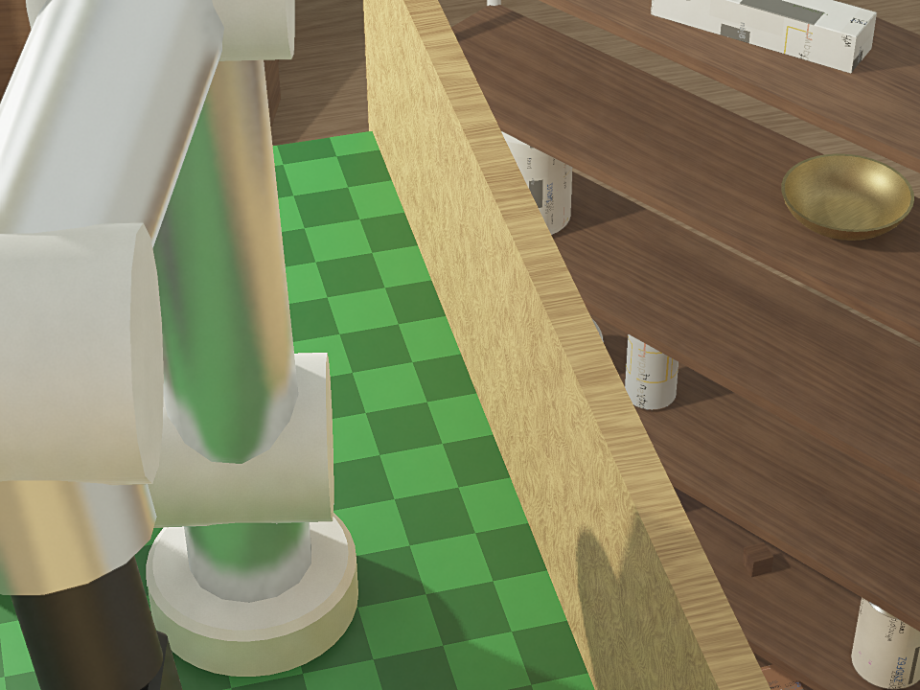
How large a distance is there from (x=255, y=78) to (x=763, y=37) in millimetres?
1010

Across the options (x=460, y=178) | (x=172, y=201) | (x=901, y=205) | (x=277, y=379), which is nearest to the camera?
(x=172, y=201)

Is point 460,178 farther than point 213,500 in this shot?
Yes

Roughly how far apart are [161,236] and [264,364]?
0.10 metres

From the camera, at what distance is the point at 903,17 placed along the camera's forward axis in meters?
3.32

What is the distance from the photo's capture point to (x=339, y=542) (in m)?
1.07

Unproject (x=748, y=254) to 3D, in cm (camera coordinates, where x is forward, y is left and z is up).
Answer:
(179.5, -25.5, 8.0)

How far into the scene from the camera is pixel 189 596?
1042 mm

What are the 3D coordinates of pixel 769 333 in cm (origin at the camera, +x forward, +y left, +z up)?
(194.6, -29.6, 1.1)

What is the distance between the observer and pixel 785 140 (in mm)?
1911

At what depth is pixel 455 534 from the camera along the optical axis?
1.12 meters

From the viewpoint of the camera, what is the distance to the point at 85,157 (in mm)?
660

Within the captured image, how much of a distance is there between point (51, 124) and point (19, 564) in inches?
5.64

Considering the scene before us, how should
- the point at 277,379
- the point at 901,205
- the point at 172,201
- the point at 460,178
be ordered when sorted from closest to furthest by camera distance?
1. the point at 172,201
2. the point at 277,379
3. the point at 460,178
4. the point at 901,205

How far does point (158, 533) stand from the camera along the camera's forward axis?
3.693ft

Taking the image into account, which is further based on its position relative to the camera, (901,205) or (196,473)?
(901,205)

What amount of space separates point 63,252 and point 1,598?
505mm

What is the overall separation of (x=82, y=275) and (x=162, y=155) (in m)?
0.08

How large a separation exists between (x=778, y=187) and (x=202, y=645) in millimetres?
969

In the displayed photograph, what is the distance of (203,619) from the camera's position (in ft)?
3.38

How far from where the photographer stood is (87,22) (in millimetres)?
688

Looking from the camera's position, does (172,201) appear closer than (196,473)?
Yes

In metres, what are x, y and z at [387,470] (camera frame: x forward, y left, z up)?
(1.163, 0.041, -0.071)
